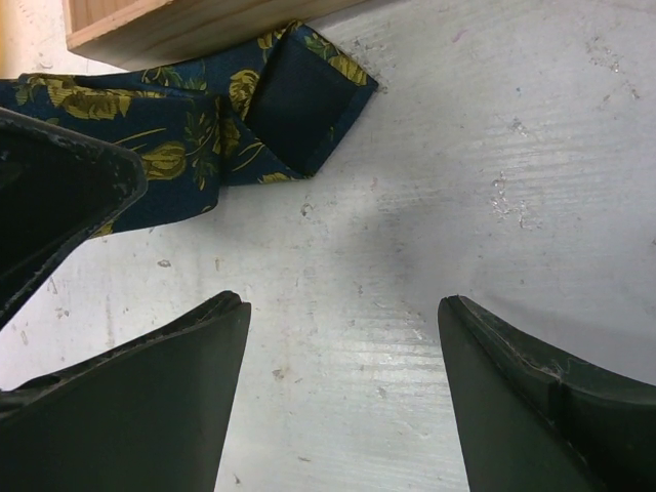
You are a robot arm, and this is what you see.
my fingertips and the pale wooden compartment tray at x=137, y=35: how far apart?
I'd put it at 0.153 m.
